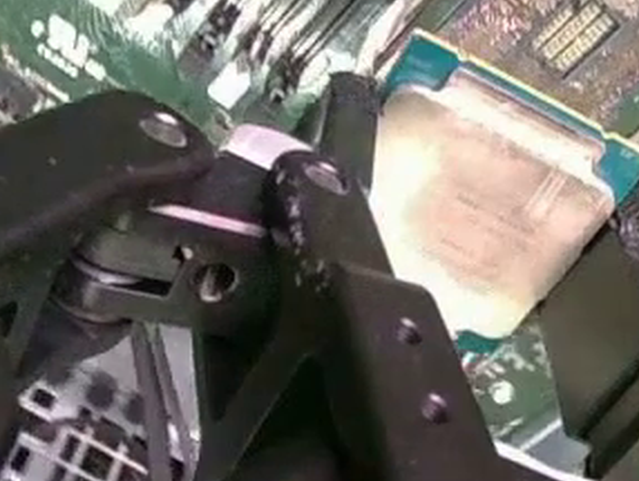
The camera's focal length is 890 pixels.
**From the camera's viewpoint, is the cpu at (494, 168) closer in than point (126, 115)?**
No.

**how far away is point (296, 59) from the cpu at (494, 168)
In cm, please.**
They're about 9.9 cm apart.

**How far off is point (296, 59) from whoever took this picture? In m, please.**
The camera is 0.225 m from point (296, 59).

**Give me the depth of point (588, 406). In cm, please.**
About 12.6 cm.

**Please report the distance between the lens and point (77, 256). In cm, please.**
Around 10.0 cm.

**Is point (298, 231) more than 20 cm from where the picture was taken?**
No.

